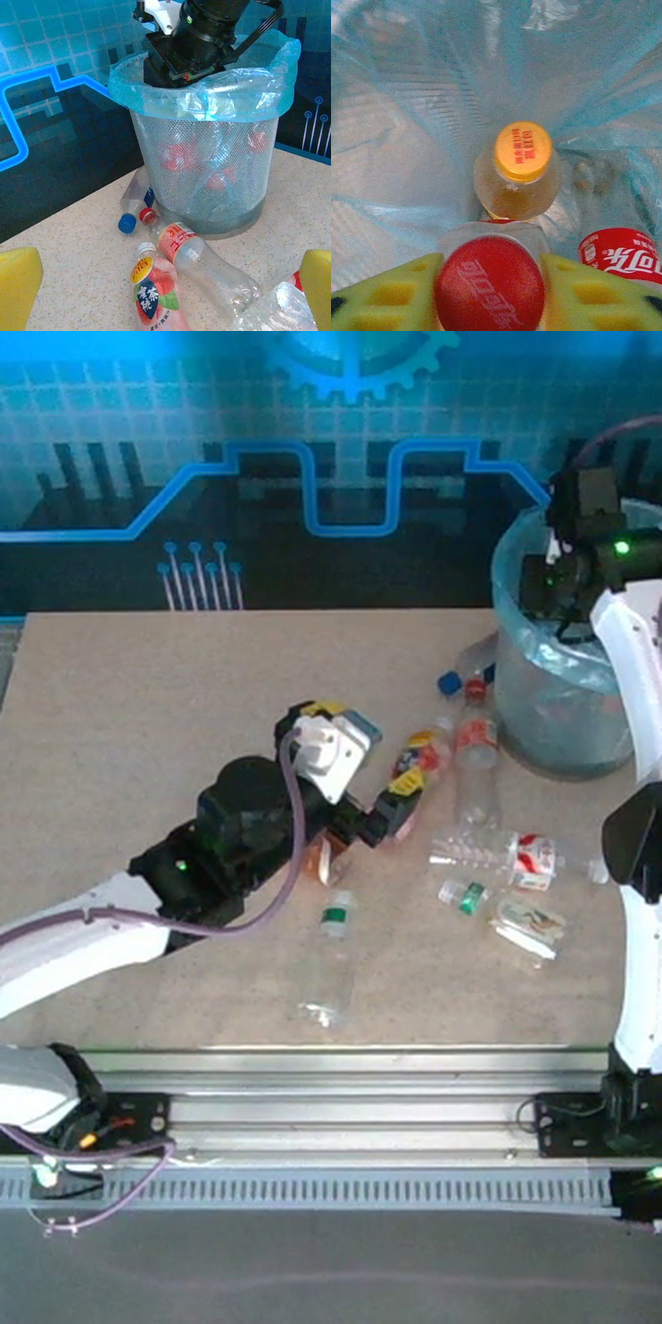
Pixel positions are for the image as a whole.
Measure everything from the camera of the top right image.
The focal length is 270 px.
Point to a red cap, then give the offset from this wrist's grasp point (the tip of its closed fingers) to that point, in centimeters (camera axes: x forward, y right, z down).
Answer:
(489, 279), offset (-1.7, -0.1, -0.3)

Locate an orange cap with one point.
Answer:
[522, 154]

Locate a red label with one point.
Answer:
[622,257]

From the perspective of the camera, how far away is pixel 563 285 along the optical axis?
7.2 centimetres

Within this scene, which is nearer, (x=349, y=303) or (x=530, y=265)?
(x=349, y=303)

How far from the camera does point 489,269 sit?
0.08 meters

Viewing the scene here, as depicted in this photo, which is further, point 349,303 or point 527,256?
point 527,256

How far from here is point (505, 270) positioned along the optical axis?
0.08 metres

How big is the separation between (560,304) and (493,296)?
1.8 cm

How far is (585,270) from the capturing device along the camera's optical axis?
7.8 cm

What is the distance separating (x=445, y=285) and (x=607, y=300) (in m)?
0.04

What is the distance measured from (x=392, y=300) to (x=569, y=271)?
4.9 centimetres

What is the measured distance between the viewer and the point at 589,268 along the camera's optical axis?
7.7 centimetres

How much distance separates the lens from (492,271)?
7.7 centimetres

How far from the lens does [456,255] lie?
8.0 cm

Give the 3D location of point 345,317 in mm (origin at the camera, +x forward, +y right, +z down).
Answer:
(56, -33, 33)

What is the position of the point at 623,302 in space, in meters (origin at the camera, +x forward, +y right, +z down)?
(0.065, 0.031, 0.033)

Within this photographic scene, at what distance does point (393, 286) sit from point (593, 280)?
5.3 centimetres

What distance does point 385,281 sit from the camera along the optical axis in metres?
0.07

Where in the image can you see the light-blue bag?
(371,138)
